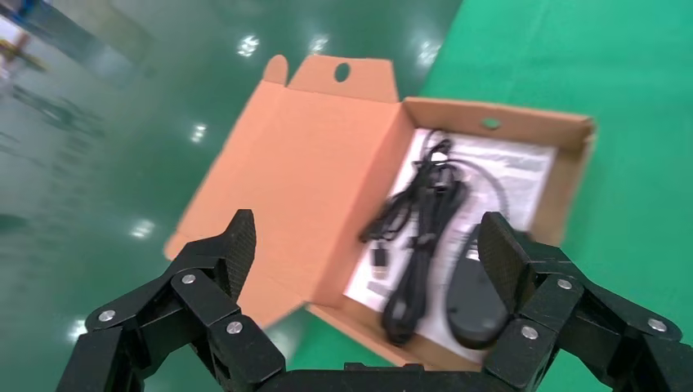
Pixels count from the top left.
Q: Range to the printed sheet near 515,171? A rough figure will do.
A: 33 centimetres
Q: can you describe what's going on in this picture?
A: an open cardboard box sits on a green surface, with bundled black cables, a black computer mouse and a printed paper inside. the black gripper's two fingers reach in from the bottom of the view, and a shiny green floor shows on the left.
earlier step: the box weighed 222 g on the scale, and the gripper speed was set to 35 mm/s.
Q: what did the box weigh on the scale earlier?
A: the box weighed 222 g.
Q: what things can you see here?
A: i can see an open cardboard box, black cables, a black mouse, a printed paper, a green surface, a shiny floor and a black gripper.
